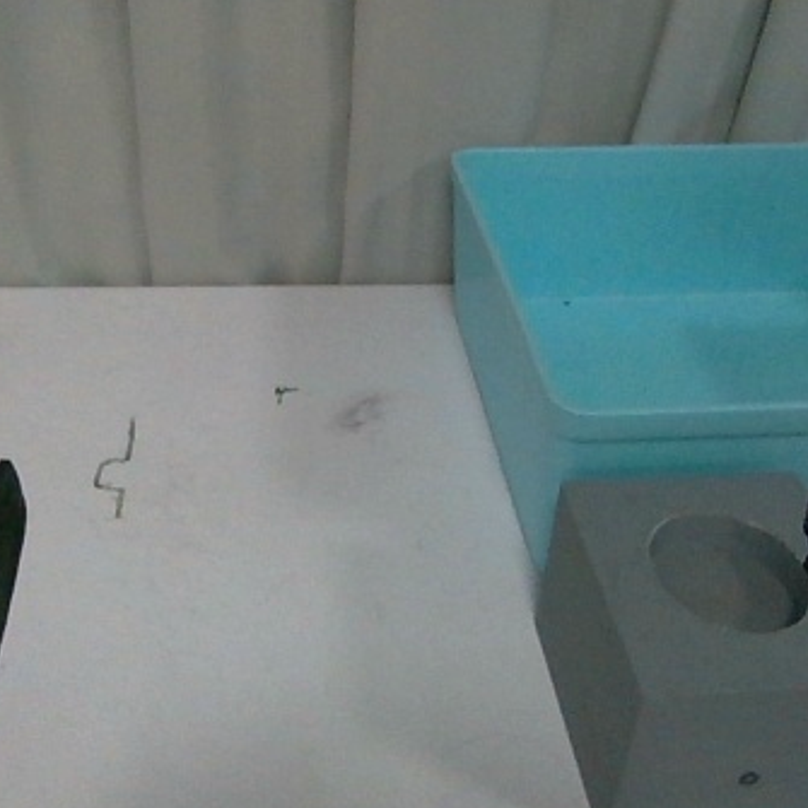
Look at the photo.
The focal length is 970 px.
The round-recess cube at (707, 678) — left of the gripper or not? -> no
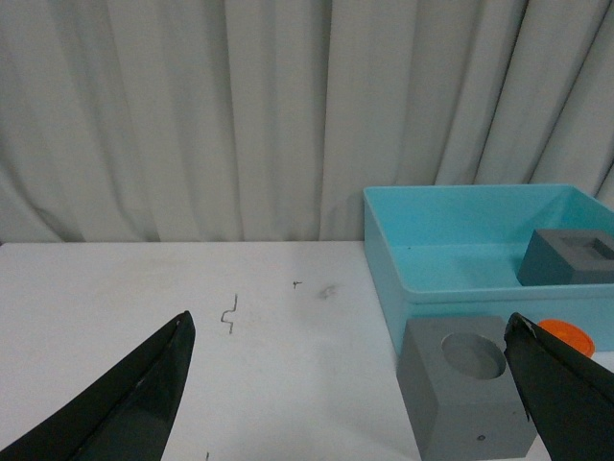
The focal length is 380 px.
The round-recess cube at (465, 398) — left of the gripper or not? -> no
